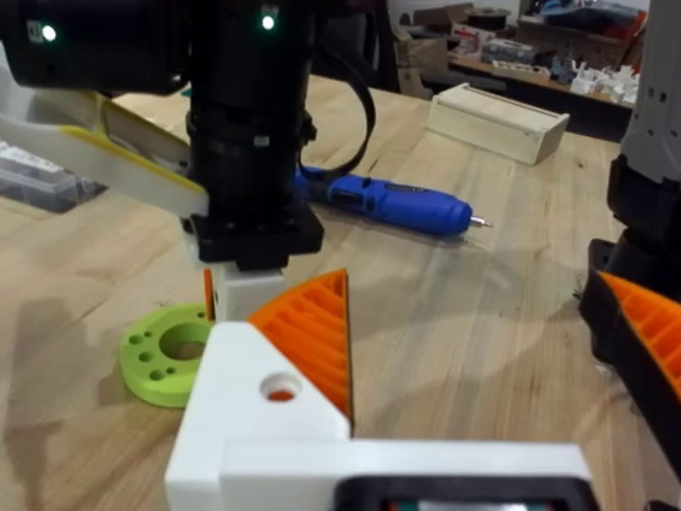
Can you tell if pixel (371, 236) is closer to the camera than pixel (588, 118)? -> Yes.
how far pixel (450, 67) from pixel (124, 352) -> ~1950 mm.
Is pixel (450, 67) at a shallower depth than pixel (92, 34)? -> No.
